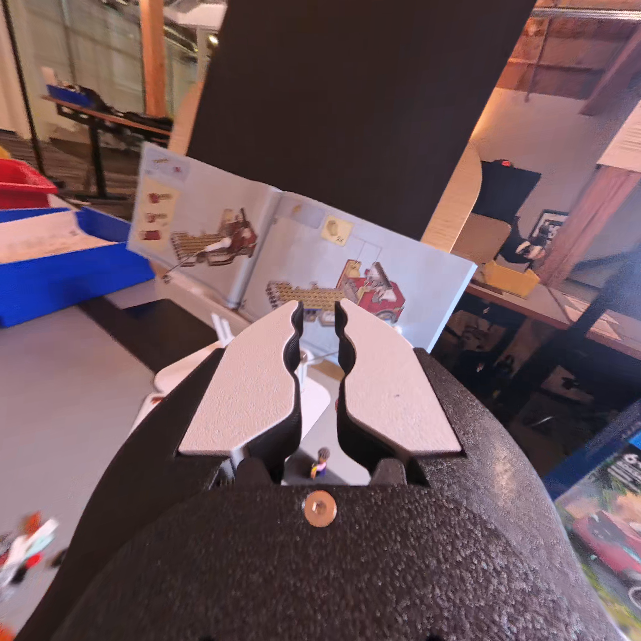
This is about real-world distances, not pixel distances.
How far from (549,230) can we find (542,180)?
2427mm

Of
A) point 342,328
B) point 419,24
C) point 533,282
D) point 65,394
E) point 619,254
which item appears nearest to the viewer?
point 342,328

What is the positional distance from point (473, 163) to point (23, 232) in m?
0.749

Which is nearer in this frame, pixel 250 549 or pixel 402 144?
pixel 250 549

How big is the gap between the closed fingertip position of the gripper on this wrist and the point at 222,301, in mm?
175

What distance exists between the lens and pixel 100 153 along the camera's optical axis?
3049 millimetres

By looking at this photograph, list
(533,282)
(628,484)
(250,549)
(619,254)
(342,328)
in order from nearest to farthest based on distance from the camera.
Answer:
(250,549)
(342,328)
(628,484)
(533,282)
(619,254)

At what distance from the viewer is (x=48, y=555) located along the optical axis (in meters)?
0.215

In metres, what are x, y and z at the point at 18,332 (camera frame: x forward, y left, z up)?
(0.394, 0.442, -0.017)

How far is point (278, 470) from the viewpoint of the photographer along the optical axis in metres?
0.315

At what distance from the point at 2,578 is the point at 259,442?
0.968 ft

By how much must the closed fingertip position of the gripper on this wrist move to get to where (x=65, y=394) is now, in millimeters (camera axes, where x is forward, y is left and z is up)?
(188, 315, -100)

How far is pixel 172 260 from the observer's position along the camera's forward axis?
0.320m

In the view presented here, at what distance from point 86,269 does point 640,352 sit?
1.759 m

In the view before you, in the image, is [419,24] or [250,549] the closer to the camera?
[250,549]

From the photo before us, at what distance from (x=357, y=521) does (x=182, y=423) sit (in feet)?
0.158

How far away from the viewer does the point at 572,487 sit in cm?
27.5

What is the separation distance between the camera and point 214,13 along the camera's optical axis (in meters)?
3.757

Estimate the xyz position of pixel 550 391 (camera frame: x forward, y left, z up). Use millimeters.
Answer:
(1726, -1473, -453)

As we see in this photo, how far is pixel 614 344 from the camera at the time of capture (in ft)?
3.534

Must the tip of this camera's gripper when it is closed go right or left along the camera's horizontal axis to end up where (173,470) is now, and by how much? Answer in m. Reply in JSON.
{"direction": "left", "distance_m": 0.032}

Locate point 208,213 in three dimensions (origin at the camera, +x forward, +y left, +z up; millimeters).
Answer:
(299, 125, 119)

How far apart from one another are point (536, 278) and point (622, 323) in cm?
55.1

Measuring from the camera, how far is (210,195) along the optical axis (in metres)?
0.296

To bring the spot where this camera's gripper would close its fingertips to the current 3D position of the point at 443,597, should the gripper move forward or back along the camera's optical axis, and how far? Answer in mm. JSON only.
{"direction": "back", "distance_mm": 104}

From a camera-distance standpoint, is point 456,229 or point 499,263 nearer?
point 456,229

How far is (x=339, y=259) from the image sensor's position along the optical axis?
23.8 centimetres
